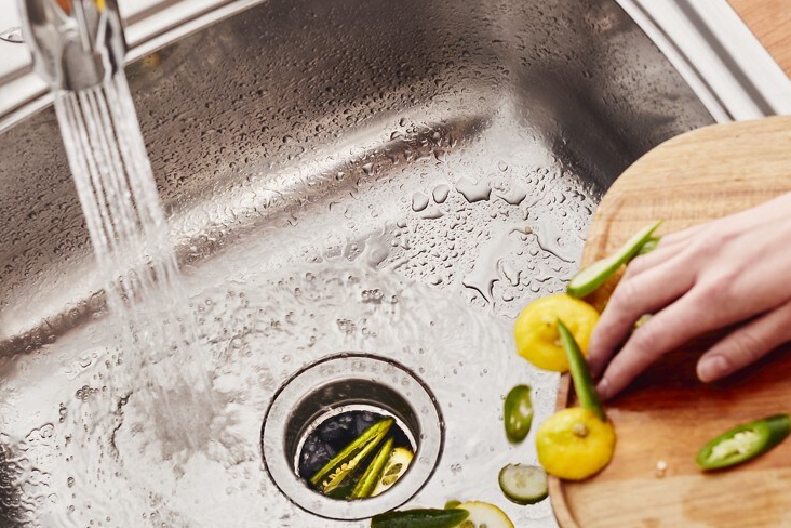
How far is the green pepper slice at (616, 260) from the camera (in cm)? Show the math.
Opposite edges: (566, 290), (661, 221)
True size ≈ 9.6 cm
Size in the image = √((661 − 566)² + (290 − 221)²) = 117 px
Focal length ≈ 1190 px
Depth = focal length × true size / size in the image = 1190 × 9.6 / 117 = 97.6 cm
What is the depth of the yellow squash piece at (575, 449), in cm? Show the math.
Opposite edges: (534, 442), (616, 442)
True size ≈ 6.0 cm
Size in the image = 616 − 534 = 82 px
Depth = focal length × true size / size in the image = 1190 × 6.0 / 82 = 87.1 cm
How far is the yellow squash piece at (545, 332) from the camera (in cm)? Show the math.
Opposite edges: (513, 327), (594, 327)
True size ≈ 6.7 cm
Size in the image = 594 − 513 = 81 px
Depth = focal length × true size / size in the image = 1190 × 6.7 / 81 = 98.4 cm
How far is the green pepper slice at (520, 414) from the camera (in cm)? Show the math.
Opposite edges: (515, 385), (520, 442)
True size ≈ 5.4 cm
Size in the image = √((520 − 515)² + (442 − 385)²) = 57 px
Depth = focal length × true size / size in the image = 1190 × 5.4 / 57 = 112.7 cm
